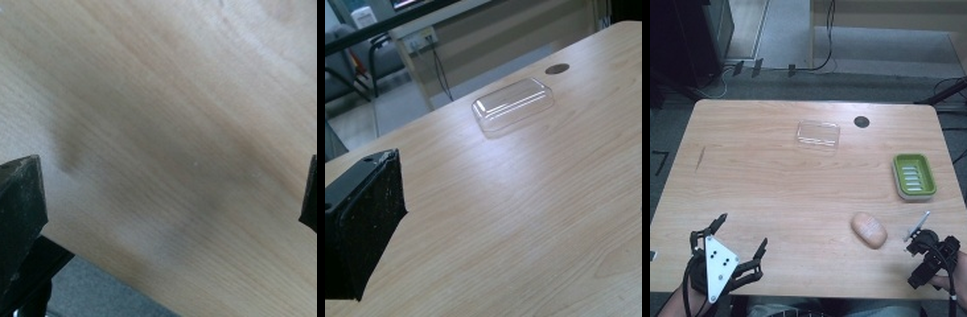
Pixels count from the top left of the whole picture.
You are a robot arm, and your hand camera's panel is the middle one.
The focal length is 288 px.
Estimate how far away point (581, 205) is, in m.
0.296
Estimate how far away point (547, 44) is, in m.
1.473
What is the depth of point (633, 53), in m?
0.534
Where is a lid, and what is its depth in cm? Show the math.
Pixel: (513, 104)
Opposite edges: (476, 120), (548, 87)
Size in the image = sqrt((548 - 476)**2 + (120 - 87)**2) = 79 px
Real size ~ 13.4 cm
Distance from the camera = focal length * real size / size in the image = 288 * 13.4 / 79 = 48.9 cm
